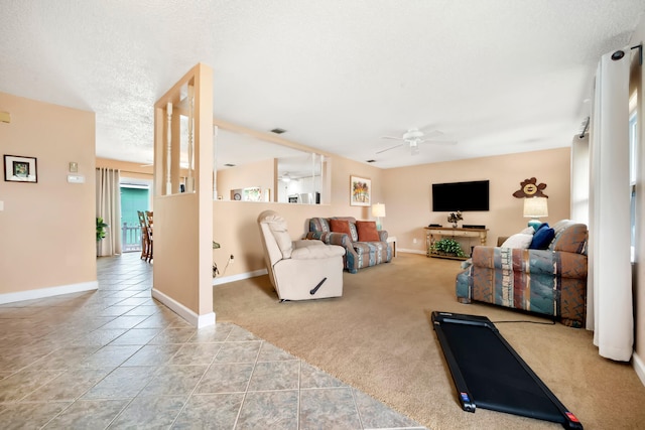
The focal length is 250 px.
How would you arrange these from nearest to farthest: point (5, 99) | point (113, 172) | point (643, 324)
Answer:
point (643, 324) → point (5, 99) → point (113, 172)

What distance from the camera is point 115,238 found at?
6293mm

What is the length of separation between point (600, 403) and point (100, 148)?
24.6ft

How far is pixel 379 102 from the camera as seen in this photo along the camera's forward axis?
307 centimetres

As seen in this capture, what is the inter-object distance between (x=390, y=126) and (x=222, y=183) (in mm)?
6203

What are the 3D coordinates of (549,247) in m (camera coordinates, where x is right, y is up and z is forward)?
(2.36, -0.34, 2.63)

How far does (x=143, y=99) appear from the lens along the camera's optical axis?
9.80 feet

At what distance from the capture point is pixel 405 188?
6.99m

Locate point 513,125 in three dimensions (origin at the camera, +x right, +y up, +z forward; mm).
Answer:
(2856, 1341, 3789)

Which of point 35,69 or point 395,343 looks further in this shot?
point 35,69

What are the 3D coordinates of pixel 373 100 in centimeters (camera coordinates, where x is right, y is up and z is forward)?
(61, 137, 302)

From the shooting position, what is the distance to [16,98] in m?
2.91

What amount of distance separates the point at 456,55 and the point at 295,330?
2725 mm

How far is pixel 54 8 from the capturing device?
64.9 inches

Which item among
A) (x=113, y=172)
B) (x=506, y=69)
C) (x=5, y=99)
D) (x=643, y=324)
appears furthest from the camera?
(x=113, y=172)

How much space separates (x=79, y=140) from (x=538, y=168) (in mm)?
7814

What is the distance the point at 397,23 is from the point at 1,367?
3491 mm

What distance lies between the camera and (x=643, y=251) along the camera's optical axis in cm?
162

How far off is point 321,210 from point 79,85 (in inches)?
159

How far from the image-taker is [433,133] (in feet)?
13.5

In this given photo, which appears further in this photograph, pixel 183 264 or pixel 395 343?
pixel 183 264

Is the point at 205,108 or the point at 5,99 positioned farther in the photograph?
the point at 5,99

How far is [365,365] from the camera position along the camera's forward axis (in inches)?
65.7
